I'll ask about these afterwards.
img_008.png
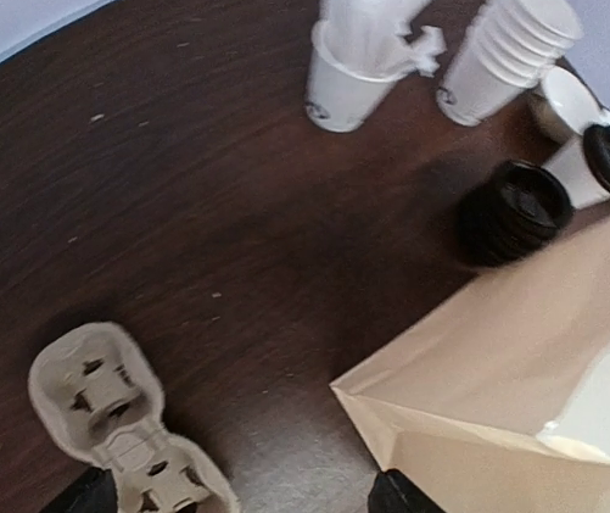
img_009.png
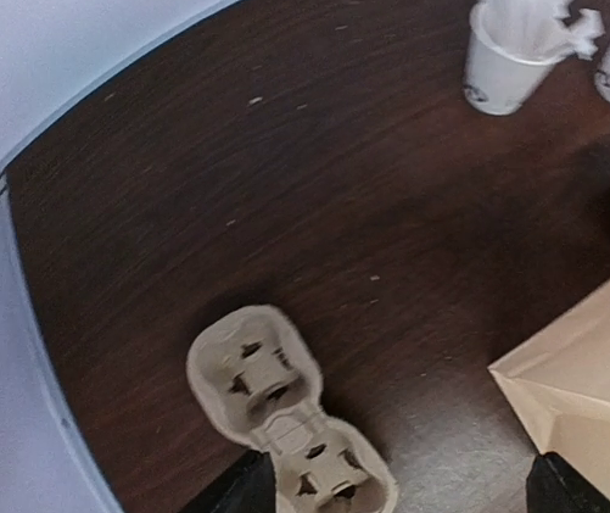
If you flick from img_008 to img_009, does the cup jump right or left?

right

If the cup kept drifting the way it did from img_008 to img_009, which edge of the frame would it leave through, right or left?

right

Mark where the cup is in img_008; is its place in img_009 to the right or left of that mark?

right

